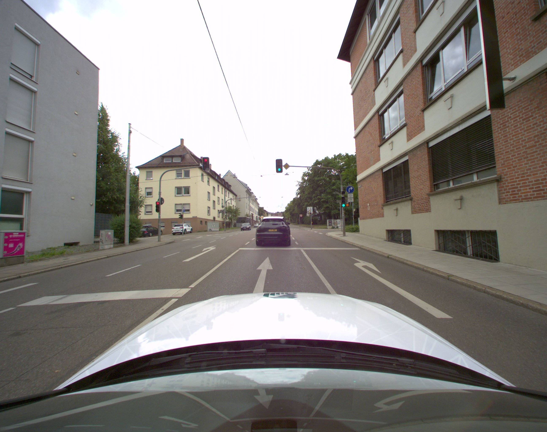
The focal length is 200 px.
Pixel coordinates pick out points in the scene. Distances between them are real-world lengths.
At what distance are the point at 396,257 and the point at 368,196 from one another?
7991 mm

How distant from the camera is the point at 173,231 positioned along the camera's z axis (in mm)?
29073

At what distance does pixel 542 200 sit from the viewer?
4984mm

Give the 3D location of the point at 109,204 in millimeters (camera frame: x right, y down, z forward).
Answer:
(-13315, -777, 16220)

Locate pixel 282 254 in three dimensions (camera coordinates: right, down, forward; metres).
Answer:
(0.22, 1.66, 8.59)

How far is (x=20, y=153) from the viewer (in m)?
10.5

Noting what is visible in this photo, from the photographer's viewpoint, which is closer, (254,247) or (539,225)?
(539,225)

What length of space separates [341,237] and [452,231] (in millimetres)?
7411

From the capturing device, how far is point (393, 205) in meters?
11.5

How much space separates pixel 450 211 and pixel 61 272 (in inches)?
557

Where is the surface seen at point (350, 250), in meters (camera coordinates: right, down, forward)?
(3.51, 1.67, 9.77)

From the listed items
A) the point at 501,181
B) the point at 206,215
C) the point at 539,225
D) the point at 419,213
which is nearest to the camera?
the point at 539,225

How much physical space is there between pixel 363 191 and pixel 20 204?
802 inches

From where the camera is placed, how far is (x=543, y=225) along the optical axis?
499cm

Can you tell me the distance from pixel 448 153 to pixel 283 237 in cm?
777

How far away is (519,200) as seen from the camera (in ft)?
18.0

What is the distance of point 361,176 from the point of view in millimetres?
15747

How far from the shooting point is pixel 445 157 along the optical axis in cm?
805

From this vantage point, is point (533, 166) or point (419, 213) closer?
point (533, 166)

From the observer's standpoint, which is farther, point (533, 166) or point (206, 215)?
point (206, 215)

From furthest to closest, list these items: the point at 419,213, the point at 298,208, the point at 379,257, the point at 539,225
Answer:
1. the point at 298,208
2. the point at 419,213
3. the point at 379,257
4. the point at 539,225

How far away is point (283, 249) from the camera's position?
10.0m

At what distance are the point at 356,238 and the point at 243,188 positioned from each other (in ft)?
182
